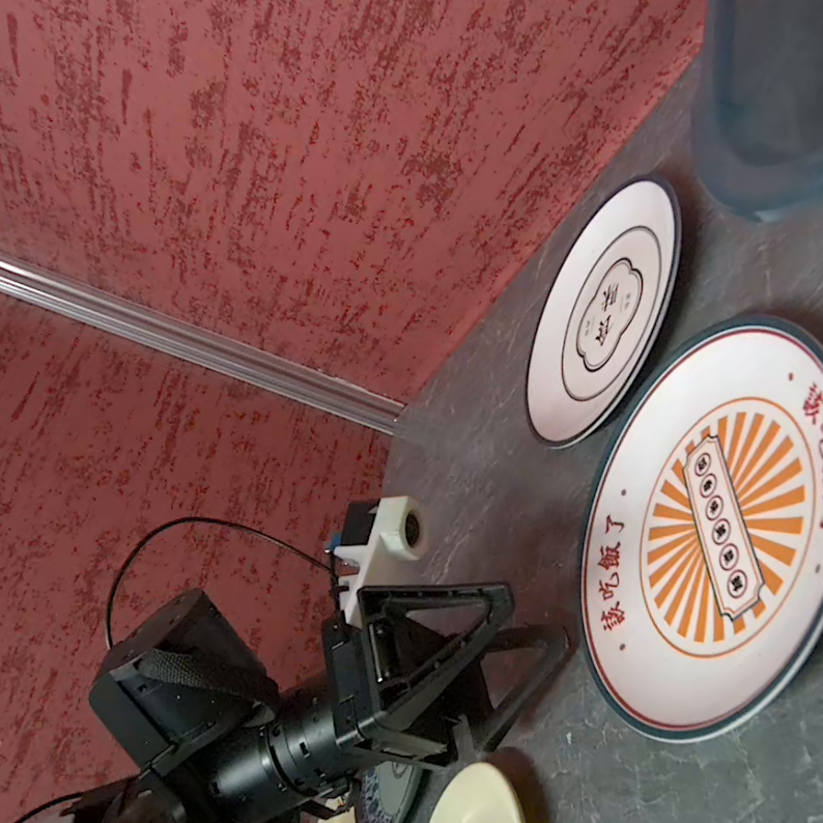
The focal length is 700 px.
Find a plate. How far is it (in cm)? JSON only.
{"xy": [722, 511], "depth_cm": 31.8}
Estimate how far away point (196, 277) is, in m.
0.854
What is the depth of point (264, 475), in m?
0.955
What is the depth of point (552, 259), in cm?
62.9
